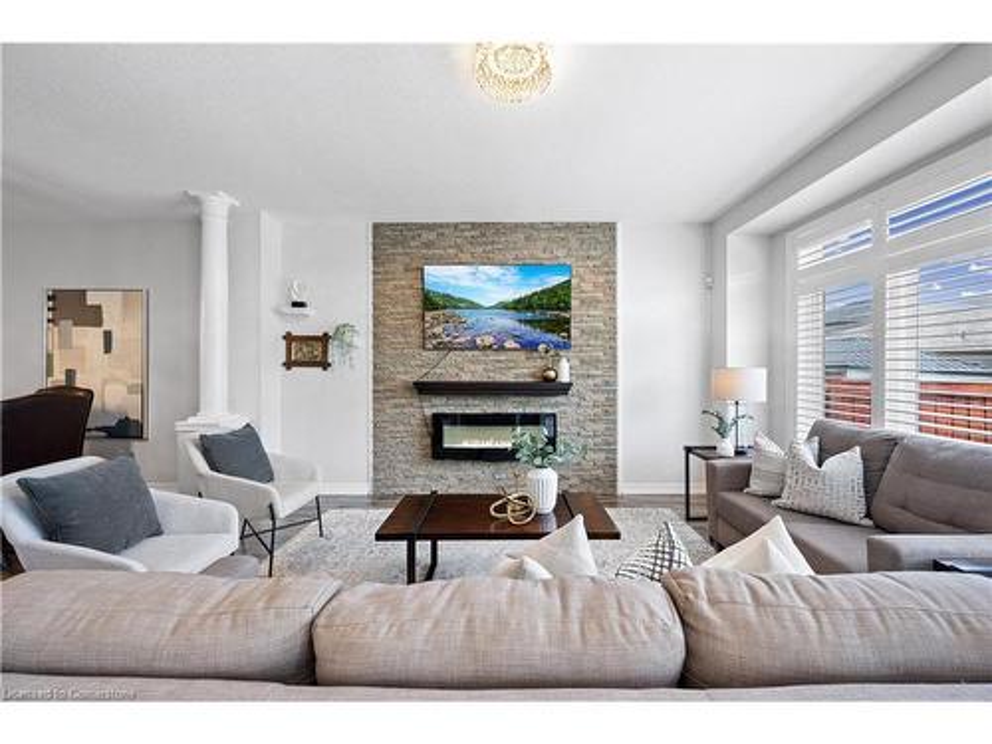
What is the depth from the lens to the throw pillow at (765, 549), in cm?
105.5
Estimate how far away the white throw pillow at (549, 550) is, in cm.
108.6
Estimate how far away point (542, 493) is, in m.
2.600
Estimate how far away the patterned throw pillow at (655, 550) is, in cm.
109.8
